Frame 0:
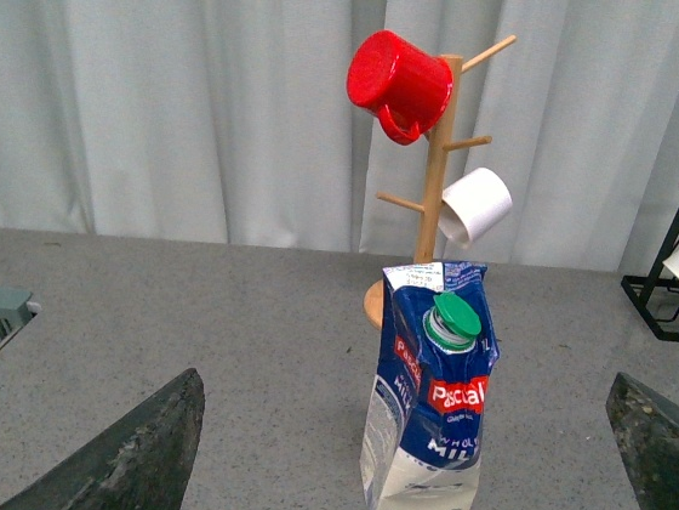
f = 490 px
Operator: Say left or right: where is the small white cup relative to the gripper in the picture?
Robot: right
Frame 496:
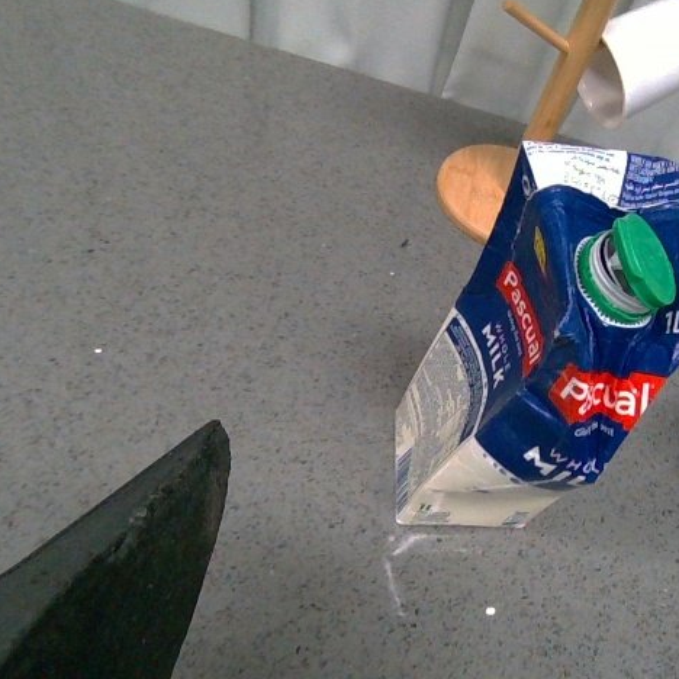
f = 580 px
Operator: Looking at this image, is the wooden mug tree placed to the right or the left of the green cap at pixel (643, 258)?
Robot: left
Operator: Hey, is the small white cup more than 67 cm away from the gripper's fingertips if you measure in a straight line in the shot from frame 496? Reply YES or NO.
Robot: NO.
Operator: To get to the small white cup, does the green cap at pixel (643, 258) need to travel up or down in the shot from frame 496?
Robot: up
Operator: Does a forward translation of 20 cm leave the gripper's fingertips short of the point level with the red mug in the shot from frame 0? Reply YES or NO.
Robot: YES.
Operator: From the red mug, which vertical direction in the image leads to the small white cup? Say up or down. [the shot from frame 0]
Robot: down
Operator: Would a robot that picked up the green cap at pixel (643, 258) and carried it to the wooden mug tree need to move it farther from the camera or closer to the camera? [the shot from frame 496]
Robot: farther
